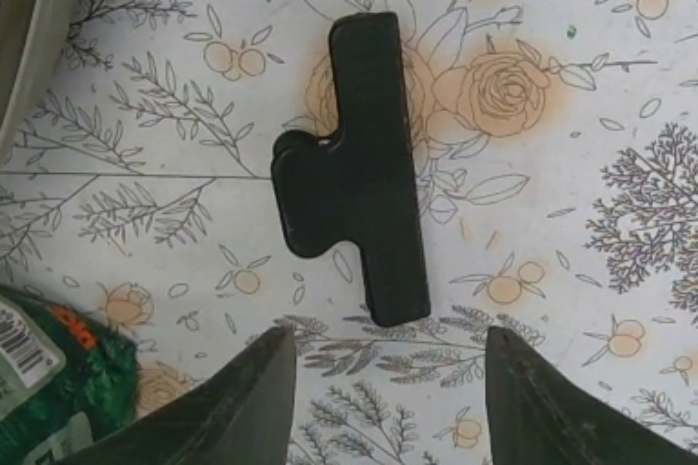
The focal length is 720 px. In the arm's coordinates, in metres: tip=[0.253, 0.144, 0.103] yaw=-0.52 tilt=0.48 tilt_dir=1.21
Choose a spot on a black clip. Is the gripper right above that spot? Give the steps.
Black clip: pixel (360, 164)
Spot straight below the gripper: (416, 209)
Gap right in the image ≈ -0.017 m
Gap up in the image ≈ 0.016 m
Image right, in the arm's axes = (cos(yaw), sin(yaw)) = (cos(-0.52), sin(-0.52)) = (0.868, -0.497)
Image up, in the arm's axes = (-sin(yaw), cos(yaw)) = (0.497, 0.868)
Move = gap right * image right + gap up * image up = -0.017 * (0.868, -0.497) + 0.016 * (0.497, 0.868) = (-0.007, 0.022) m
Goal = tip + move = (0.253, 0.144) + (-0.007, 0.022) = (0.246, 0.166) m
Length of the move = sqrt((-0.007)^2 + 0.022^2) = 0.023 m
Lined up (within 0.02 m)? 0.023 >= 0.02, so no
